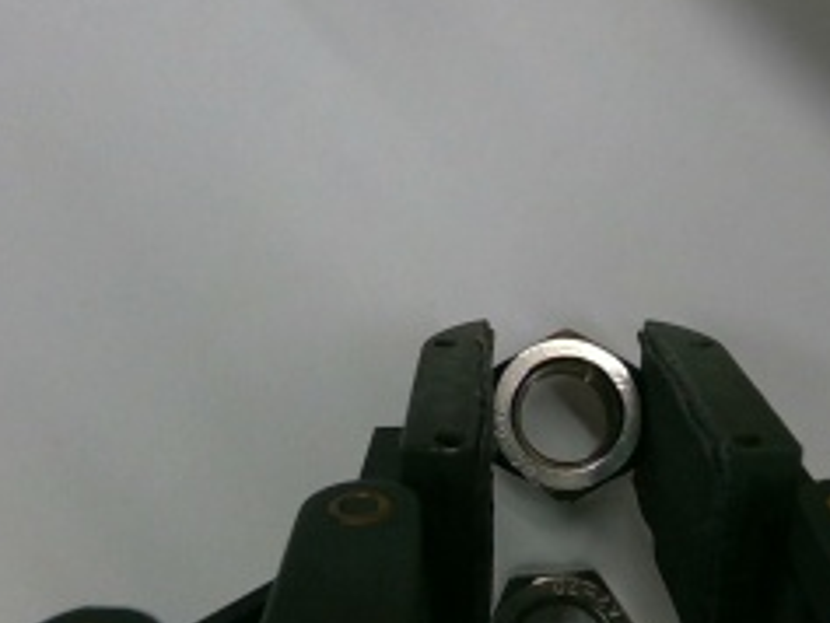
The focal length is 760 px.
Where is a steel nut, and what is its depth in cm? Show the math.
Position in the image: (562, 355)
Endpoints: (567, 334), (567, 498)
Size in the image = 498 − 334 = 164 px
Actual size ≈ 2.1 cm
Depth = focal length × actual size / size in the image = 760 × 2.1 / 164 = 9.7 cm
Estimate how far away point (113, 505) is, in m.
0.13
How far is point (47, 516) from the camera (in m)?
0.13
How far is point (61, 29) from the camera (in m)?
0.15
